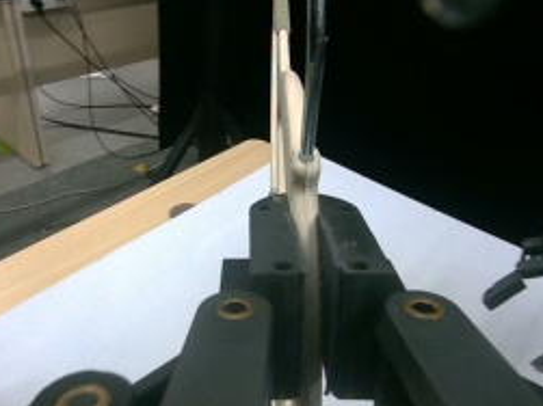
(1) Tell me if the table at (x=528, y=320) is farther away than the point at (x=163, y=219).
Solution: no
(2) What's the distance from my viewpoint to the point at (x=9, y=104), in millimetres? Leave out the unit.
Solution: 1600
(3) Distance of the point at (x=63, y=93) from camera < 1000 mm?
Solution: no
(4) how far away is the point at (x=148, y=113) from the camera in this shot
(Unit: millimetres) Leave out the unit.
Solution: 2044
(5) Could you estimate how far the point at (x=159, y=281) is from the camera, in millimetres? Leave out the unit.
Solution: 515
